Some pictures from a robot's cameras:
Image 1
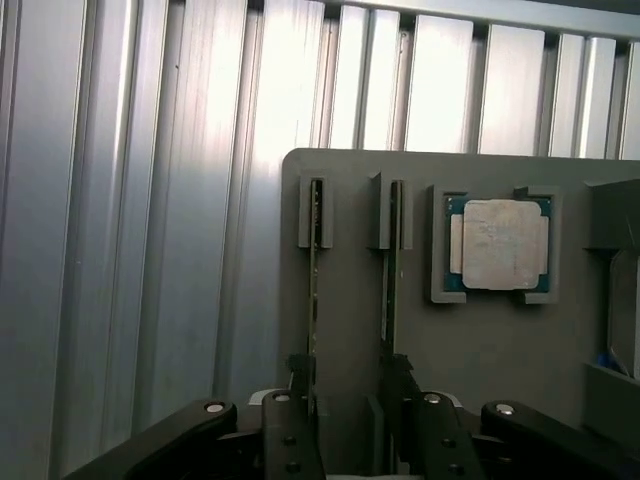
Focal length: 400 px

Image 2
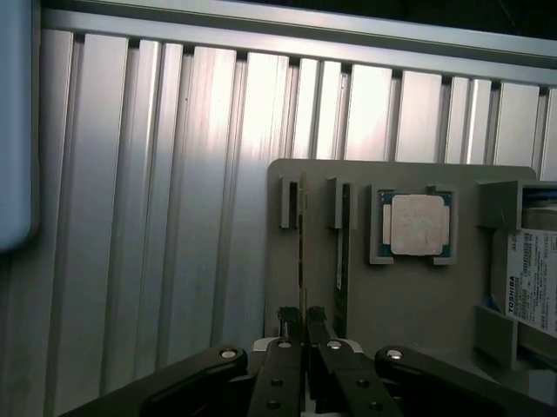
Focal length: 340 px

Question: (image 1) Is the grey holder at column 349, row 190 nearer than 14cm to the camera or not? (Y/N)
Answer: N

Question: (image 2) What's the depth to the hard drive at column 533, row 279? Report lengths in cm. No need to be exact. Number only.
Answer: 21

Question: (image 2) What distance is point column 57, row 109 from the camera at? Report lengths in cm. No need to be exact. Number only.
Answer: 25

